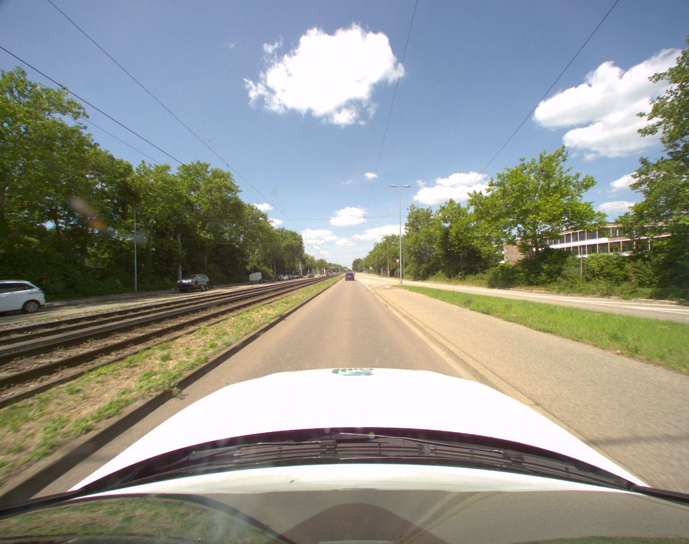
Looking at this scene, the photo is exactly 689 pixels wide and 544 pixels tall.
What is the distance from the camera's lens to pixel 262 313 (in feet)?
27.6

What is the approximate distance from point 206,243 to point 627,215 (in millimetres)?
45801

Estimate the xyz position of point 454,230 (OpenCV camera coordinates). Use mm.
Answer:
(12485, -4663, 30671)

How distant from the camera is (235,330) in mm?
6120

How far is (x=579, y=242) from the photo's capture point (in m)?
76.1

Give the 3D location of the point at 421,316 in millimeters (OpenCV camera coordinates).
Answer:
(2166, 1374, 7764)

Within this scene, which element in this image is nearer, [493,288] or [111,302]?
[111,302]

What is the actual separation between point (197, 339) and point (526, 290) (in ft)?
82.2

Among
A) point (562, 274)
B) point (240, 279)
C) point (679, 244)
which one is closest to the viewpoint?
point (679, 244)

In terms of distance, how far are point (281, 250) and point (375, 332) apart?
7444 cm

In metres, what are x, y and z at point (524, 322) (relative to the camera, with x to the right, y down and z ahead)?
(4.06, 1.18, 5.98)

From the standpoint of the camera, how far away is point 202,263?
130 feet

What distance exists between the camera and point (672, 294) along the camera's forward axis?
13.9 metres

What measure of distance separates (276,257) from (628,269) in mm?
75182

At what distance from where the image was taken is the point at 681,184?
12.7 metres

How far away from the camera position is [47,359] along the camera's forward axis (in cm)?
486

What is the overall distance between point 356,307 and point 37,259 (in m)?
24.0

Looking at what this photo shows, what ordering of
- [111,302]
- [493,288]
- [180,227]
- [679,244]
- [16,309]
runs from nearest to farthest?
1. [16,309]
2. [679,244]
3. [111,302]
4. [493,288]
5. [180,227]

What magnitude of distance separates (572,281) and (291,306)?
20628mm

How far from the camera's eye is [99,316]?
32.5 ft

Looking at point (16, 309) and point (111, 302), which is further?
point (111, 302)

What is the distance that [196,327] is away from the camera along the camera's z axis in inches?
257
